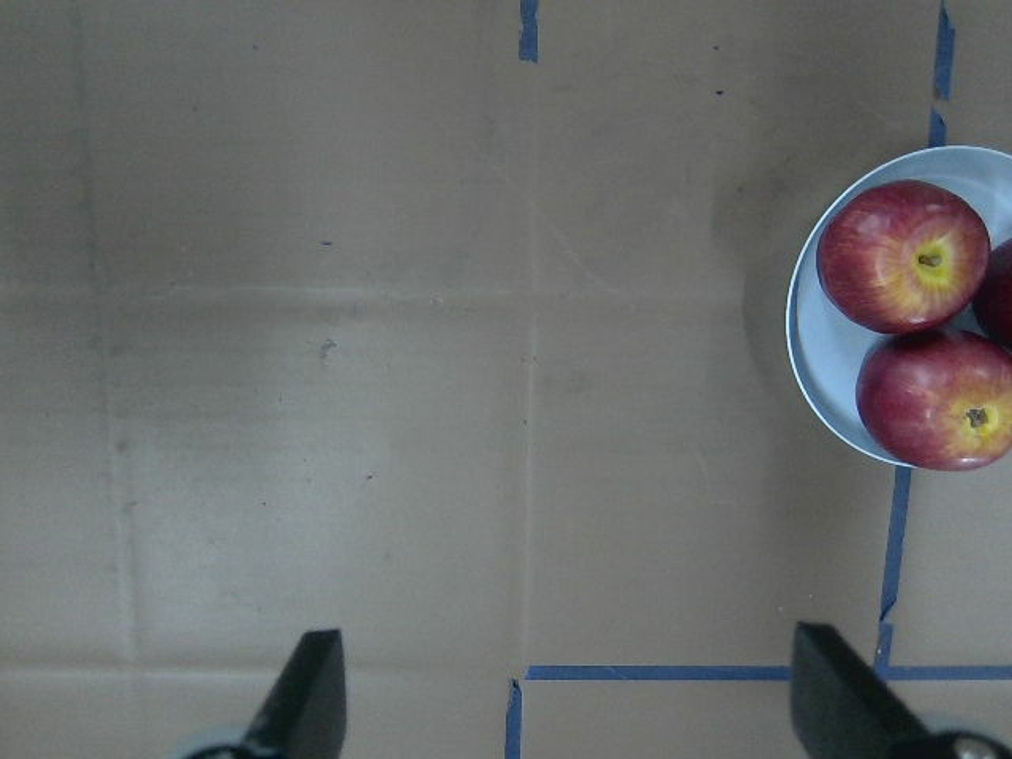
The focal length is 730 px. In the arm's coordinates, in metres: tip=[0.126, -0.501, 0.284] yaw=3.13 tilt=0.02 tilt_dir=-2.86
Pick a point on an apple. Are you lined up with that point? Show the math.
Apple: at (902, 256)
Going straight down, the gripper lands at: (522, 432)
Offset right in the image ≈ 0.186 m
Offset up in the image ≈ 0.095 m
Image right, in the arm's axes = (cos(yaw), sin(yaw)) = (cos(3.13), sin(3.13)) = (-1.000, 0.012)
Image up, in the arm's axes = (-sin(yaw), cos(yaw)) = (-0.012, -1.000)
Move = offset right × image right + offset up × image up = 0.186 × (-1.000, 0.012) + 0.095 × (-0.012, -1.000) = (-0.187, -0.093) m
New position = tip + move = (0.126, -0.501) + (-0.187, -0.093) = (-0.061, -0.594) m
Length of the move = √((-0.187)² + (-0.093)²) = 0.209 m
Lined up (within 0.02 m)? 0.209 ≥ 0.02, so no
